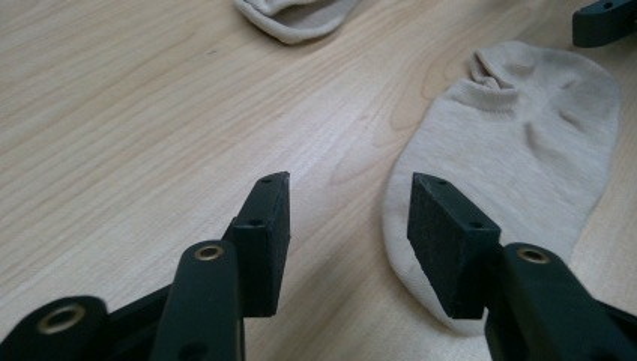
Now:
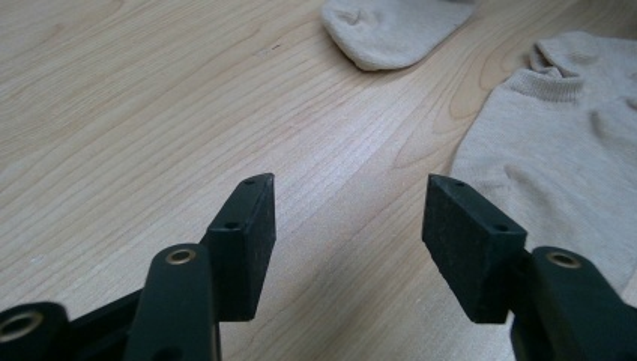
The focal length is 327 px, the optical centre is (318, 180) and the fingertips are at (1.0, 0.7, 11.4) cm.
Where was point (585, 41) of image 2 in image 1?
[522, 51]
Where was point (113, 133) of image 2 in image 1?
[21, 149]
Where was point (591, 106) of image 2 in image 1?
[526, 117]
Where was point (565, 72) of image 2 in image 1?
[502, 83]
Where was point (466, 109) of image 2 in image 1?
[407, 119]
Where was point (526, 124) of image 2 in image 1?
[465, 135]
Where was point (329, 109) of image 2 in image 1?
[266, 120]
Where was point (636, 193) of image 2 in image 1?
[565, 205]
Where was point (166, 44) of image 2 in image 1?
[88, 47]
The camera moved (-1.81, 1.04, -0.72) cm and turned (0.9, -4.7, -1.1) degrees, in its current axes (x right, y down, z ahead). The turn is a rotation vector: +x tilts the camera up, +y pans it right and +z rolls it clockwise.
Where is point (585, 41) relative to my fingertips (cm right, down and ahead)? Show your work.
In image 1: (522, 51)
Lens distortion: small
Corrected for the turn = (522, 51) rotated by (-0.9, 4.7, 1.1) degrees = (563, 54)
Disparity in x = 563 − 585 = -22 px
Pixels from centre = 563 − 318 = 245 px
Depth = (focal length × move right − pixels from centre × move ahead) ÷ disparity = (327 × (-1.81) − 245 × (-0.72)) ÷ (-22) = (-591.87 − (-176.4)) ÷ (-22) = -415.47 ÷ (-22) = 18.9 cm
Right of the camera ≈ 15.6 cm
Down from the camera ≈ -8.1 cm
Offset = (right, down, depth) − fingertips = (15.6, -8.1, 18.9) − (1.0, 0.7, 11.4) = (14.6, -8.8, 7.5) cm
Between the fingers? no
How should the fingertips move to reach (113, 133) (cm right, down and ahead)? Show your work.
In image 1: (21, 149)
Lens distortion: small
Corrected for the turn = (21, 149) rotated by (-0.9, 4.7, 1.1) degrees = (68, 151)
Disparity in x = 68 − 113 = -45 px
Pixels from centre = 68 − 318 = -250 px
Depth = (focal length × move right − pixels from centre × move ahead) ÷ disparity = (327 × (-1.81) − (-250) × (-0.72)) ÷ (-45) = (-591.87 − 180) ÷ (-45) = -771.87 ÷ (-45) = 17.2 cm
Right of the camera = (x − centre x) × depth ÷ focal length = (113 − 318) × 17.2 ÷ 327 = -10.8 cm
Down from the camera = (y − centre y) × depth ÷ focal length = (133 − 180) × 17.2 ÷ 327 = -2.5 cm
Offset = (right, down, depth) − fingertips = (-10.8, -2.5, 17.2) − (1.0, 0.7, 11.4) = (-11.8, -3.2, 5.8) cm
Between the fingers? no
